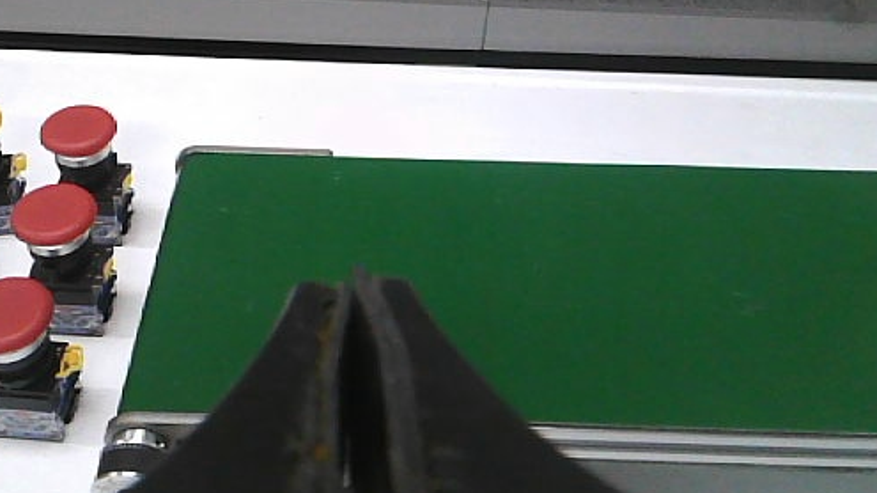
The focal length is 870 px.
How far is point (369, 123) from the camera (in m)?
0.57
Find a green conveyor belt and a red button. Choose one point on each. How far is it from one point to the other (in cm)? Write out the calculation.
Green conveyor belt: at (659, 297), depth ≈ 37.6 cm
Red button: at (78, 132), depth ≈ 44.5 cm
Difference across the image ≈ 28.1 cm
Depth difference = 44.5 − 37.6 = 6.9 cm
Distance = √(difference across the image² + depth difference²) = √(28.1² + 6.9²) = 28.9 cm
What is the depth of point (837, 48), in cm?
61.6
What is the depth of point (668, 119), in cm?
58.3
